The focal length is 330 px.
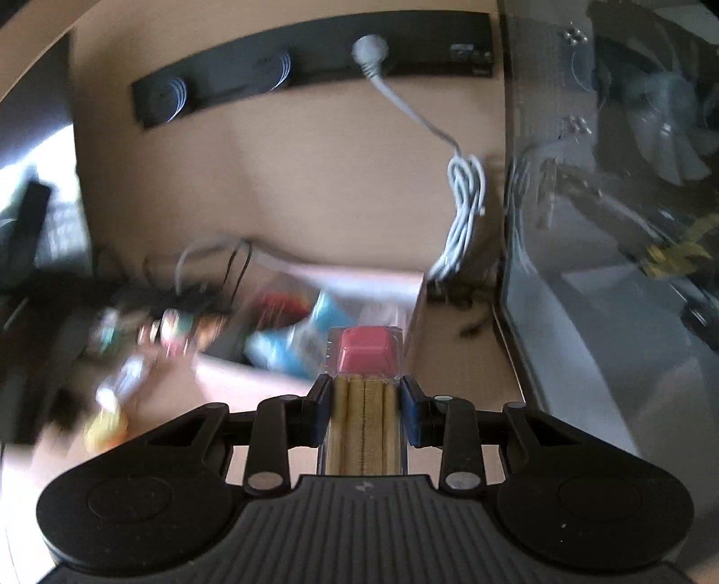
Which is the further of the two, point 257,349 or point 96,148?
point 96,148

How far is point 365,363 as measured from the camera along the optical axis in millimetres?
144

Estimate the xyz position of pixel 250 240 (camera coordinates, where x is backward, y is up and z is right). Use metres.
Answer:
(-0.461, 0.094, -0.166)

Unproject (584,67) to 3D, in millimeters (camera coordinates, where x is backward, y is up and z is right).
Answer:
(-140, 152, 139)

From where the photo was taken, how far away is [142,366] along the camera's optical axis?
0.371 meters

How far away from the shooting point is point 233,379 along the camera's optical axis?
0.296m

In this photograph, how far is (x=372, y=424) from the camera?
0.114 metres

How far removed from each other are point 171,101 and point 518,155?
0.412 meters

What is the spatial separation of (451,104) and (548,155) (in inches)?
6.44

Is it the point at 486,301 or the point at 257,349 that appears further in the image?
the point at 486,301

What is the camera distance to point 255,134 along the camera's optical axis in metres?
0.374

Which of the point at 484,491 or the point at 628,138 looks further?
the point at 628,138

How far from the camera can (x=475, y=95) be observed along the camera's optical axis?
32.3 cm

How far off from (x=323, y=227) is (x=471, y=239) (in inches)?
7.56

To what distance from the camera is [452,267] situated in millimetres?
424

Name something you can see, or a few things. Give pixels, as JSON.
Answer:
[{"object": "pink-red dip tub", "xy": [367, 350]}]

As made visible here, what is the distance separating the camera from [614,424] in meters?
0.148

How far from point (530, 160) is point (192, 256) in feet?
1.576
